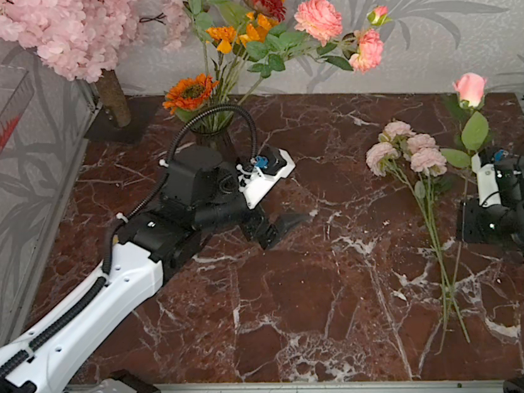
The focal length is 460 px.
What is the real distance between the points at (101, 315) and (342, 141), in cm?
75.7
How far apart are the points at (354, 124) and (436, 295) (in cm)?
45.3
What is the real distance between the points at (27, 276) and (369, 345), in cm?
71.3
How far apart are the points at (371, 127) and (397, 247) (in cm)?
33.2
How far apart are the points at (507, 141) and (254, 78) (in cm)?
66.3
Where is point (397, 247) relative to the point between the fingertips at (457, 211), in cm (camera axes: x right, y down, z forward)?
-6.8, 10.1, 15.7
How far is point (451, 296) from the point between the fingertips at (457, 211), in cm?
19.8
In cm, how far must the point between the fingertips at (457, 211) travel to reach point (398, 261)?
19.9
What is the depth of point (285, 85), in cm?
124.7
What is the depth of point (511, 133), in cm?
115.9
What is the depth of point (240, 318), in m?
0.868
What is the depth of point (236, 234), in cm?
97.9
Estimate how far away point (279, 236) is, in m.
0.680
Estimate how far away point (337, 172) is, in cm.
108.1
